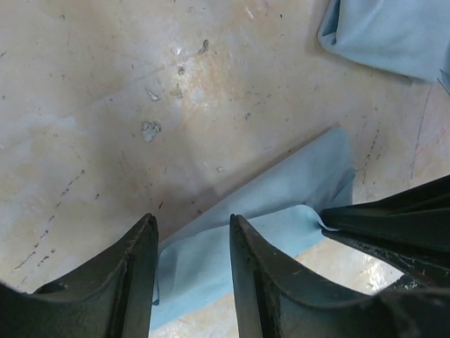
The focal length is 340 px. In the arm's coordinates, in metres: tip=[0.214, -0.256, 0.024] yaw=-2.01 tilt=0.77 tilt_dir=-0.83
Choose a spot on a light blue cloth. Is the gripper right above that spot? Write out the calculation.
Light blue cloth: at (311, 181)
Going straight down, the gripper lands at: (184, 216)
Offset right in the image ≈ 0.068 m
Offset up in the image ≈ 0.013 m
Image right, in the arm's axes = (cos(yaw), sin(yaw)) = (cos(-2.01), sin(-2.01)) = (-0.425, -0.905)
Image up, in the arm's axes = (-sin(yaw), cos(yaw)) = (0.905, -0.425)
Move = offset right * image right + offset up * image up = 0.068 * (-0.425, -0.905) + 0.013 * (0.905, -0.425) = (-0.017, -0.067) m
Goal = tip + move = (0.214, -0.256) + (-0.017, -0.067) = (0.197, -0.323) m
Distance to move = sqrt((-0.017)^2 + (-0.067)^2) = 0.069 m
Lined up (within 0.02 m)? 0.069 >= 0.02, so no
